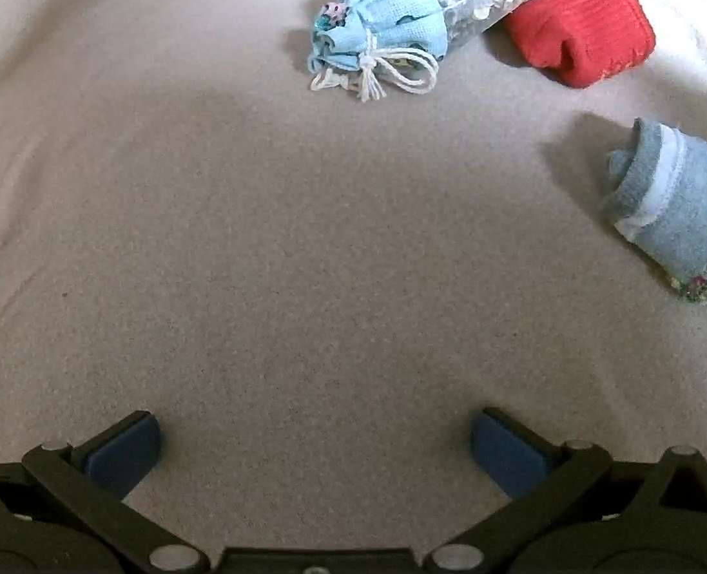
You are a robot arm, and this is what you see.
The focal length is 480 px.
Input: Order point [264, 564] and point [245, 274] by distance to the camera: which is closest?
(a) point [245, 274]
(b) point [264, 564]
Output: (b)
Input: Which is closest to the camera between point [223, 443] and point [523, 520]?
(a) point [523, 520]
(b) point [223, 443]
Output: (a)
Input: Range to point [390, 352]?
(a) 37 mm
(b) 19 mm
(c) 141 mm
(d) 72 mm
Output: (c)
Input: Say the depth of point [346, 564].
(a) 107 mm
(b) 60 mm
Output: (b)
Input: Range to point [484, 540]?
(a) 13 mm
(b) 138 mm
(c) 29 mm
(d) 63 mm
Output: (d)
